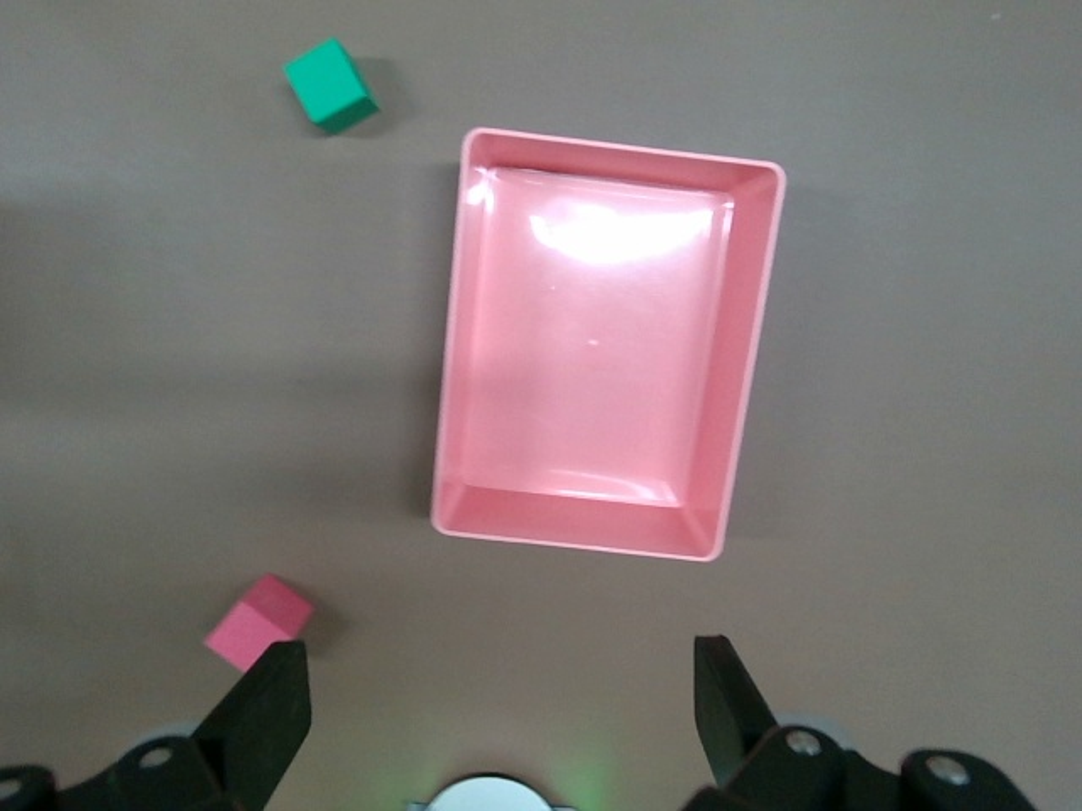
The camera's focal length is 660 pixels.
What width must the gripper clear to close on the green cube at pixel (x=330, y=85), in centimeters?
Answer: about 5.3 centimeters
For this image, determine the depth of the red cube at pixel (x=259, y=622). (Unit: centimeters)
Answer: about 60.8 centimeters
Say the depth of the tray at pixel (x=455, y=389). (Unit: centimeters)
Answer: about 57.6 centimeters
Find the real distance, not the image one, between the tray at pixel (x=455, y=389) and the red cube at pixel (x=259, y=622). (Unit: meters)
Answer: about 0.289 meters
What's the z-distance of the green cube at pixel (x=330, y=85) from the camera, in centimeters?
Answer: about 52.3 centimeters
